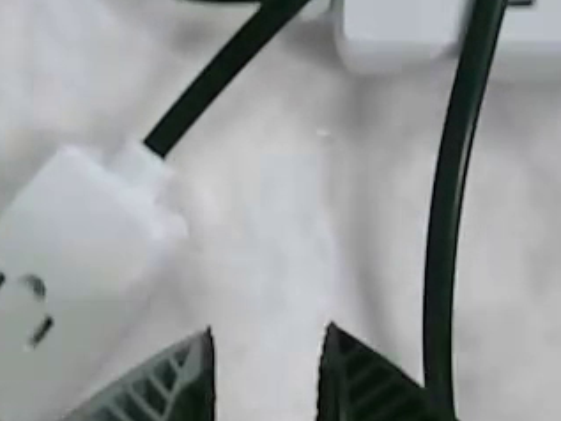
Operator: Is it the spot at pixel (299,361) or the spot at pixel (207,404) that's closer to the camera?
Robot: spot at pixel (207,404)
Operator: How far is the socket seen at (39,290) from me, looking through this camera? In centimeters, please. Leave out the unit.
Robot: 13.1
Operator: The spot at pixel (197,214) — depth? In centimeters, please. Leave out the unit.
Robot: 14.3
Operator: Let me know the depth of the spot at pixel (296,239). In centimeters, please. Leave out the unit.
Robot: 14.2
